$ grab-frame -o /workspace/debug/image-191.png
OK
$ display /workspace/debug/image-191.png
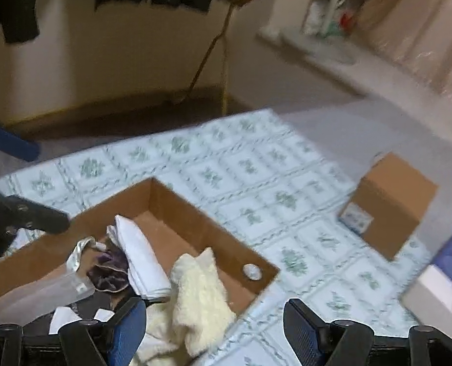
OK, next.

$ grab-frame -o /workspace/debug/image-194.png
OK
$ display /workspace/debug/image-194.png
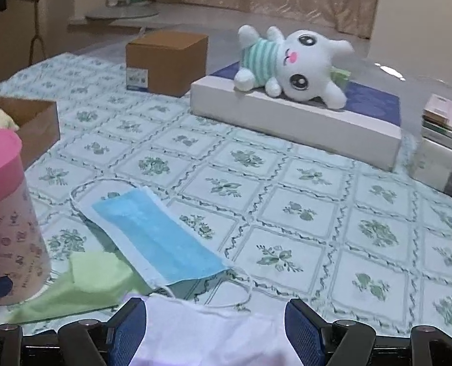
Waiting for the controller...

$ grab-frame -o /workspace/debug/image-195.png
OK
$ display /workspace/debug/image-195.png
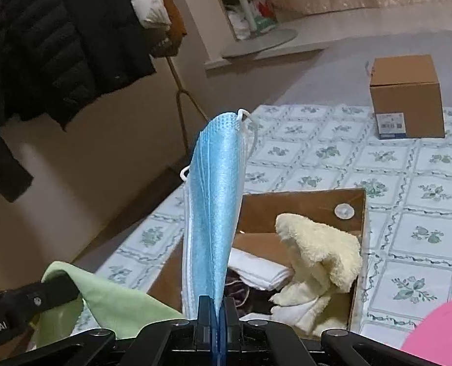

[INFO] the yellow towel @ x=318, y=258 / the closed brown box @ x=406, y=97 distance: 16 inches
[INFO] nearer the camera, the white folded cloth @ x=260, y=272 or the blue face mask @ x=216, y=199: the blue face mask
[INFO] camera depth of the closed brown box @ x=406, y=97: 21 inches
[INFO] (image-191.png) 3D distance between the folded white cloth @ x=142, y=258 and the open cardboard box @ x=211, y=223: 4 inches
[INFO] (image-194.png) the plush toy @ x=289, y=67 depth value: 22 inches
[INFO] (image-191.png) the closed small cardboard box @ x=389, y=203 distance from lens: 21 inches
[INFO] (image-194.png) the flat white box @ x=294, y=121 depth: 22 inches
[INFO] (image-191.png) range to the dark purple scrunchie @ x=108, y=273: 15 inches
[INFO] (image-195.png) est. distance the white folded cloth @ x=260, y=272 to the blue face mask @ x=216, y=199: 9 inches
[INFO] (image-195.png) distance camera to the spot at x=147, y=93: 65 inches
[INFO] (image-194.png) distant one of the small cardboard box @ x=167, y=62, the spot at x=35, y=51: the spot at x=35, y=51
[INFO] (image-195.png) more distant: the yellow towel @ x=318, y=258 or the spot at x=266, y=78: the spot at x=266, y=78
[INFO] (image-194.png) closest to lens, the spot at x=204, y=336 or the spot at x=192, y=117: the spot at x=204, y=336
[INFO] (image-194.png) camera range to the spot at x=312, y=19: 77 inches
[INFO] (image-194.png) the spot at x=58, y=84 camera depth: 29 inches
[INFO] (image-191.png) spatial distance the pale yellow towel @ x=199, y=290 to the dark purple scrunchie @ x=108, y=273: 5 inches
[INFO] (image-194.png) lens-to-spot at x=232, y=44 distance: 43 inches
